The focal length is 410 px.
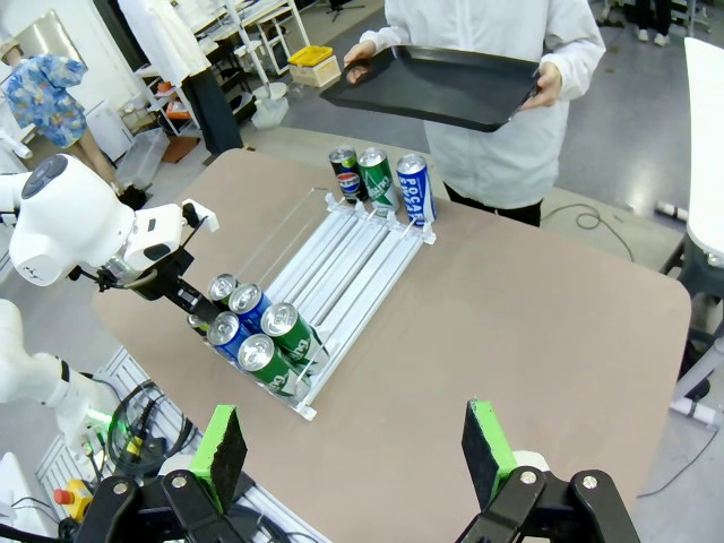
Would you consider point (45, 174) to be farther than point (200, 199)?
No

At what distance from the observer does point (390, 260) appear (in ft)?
2.31

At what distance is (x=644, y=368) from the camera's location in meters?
0.48

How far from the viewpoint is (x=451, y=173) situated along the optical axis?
3.020ft

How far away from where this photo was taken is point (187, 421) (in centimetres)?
77.7

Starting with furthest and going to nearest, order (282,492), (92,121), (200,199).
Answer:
(92,121) → (200,199) → (282,492)

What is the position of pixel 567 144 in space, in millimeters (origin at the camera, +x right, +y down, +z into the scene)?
(1142, -774, 2008)

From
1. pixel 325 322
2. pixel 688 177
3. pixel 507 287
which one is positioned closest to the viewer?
pixel 507 287

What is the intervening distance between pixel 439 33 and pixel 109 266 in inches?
25.13

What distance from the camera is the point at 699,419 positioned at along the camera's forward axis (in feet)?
3.45

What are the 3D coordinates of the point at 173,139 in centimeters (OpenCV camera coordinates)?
(-160.2, -121.0, 307.2)

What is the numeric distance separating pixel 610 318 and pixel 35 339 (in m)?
3.35

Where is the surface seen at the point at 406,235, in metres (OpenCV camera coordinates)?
(0.078, -0.084, 0.729)

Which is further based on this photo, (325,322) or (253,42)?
(253,42)

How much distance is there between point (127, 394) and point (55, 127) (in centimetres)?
226.2

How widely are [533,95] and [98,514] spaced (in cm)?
66.0

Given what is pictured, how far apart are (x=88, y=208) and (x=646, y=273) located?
78.9 cm

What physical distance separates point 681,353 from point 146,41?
8.485 ft

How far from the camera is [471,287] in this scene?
25.16 inches

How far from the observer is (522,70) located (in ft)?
1.78

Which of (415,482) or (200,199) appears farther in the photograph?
(200,199)

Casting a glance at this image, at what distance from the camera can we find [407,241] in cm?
71.9

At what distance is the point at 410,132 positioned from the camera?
2.37 meters
